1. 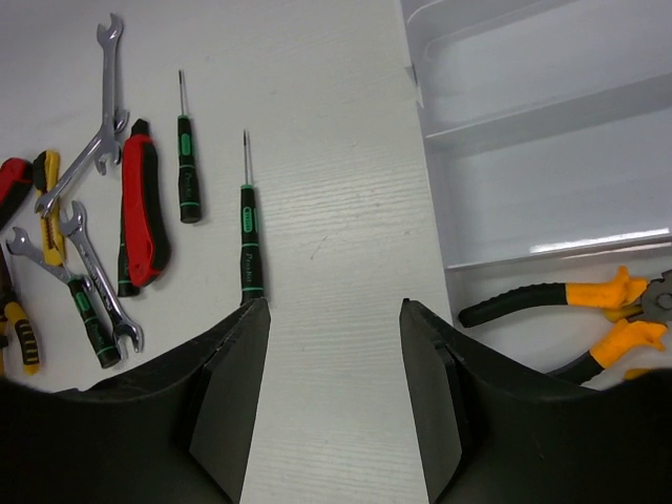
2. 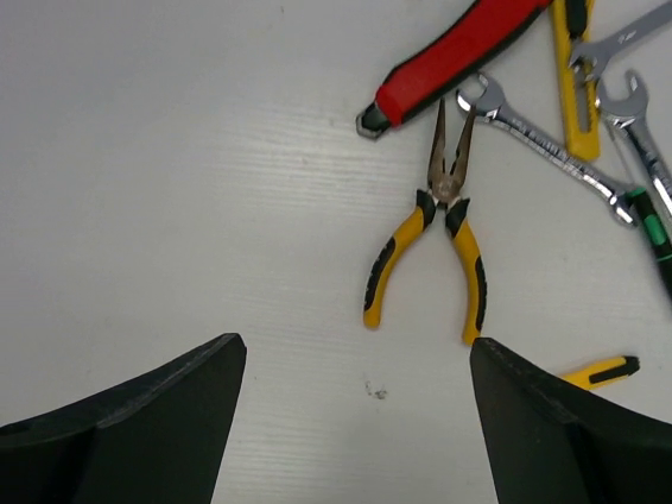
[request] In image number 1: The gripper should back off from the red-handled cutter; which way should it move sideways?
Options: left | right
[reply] right
